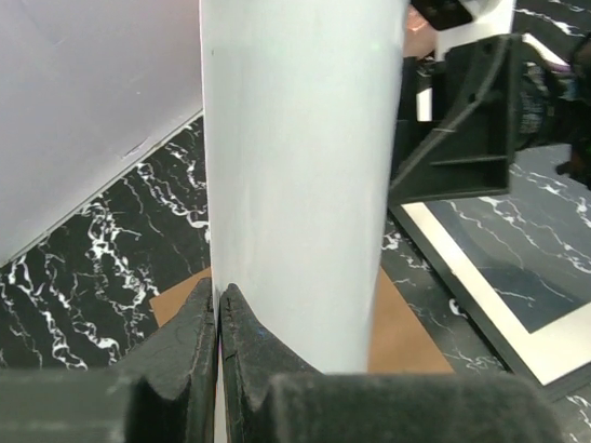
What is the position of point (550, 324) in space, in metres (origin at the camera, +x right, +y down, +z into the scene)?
(0.283, 0.117, 0.566)

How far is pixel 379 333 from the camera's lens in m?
0.59

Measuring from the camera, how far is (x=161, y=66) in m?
0.70

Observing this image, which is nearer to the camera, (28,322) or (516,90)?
(516,90)

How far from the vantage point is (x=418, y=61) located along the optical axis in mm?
386

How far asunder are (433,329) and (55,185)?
59.8cm

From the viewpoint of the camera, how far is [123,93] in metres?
0.69

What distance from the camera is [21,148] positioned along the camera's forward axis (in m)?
0.63

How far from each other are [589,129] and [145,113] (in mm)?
595

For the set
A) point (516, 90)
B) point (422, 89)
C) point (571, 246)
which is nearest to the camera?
point (516, 90)

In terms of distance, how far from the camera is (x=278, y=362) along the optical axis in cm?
8.3

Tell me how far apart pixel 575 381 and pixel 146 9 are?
689mm

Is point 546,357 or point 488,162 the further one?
point 546,357

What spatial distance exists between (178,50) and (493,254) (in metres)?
0.53

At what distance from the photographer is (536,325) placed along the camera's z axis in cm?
57.1

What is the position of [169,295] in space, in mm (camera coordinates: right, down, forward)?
(-182, 106, 653)

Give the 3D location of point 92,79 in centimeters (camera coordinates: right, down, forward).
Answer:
(-29.2, -20.6, 64.2)

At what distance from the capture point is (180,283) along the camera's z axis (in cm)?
65.8

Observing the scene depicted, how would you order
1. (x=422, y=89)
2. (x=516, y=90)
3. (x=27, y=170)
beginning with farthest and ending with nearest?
(x=27, y=170), (x=422, y=89), (x=516, y=90)

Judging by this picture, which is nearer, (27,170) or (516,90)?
(516,90)

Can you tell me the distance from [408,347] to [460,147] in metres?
0.33

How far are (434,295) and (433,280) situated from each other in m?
0.02

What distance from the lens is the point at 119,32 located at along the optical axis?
62.6 centimetres
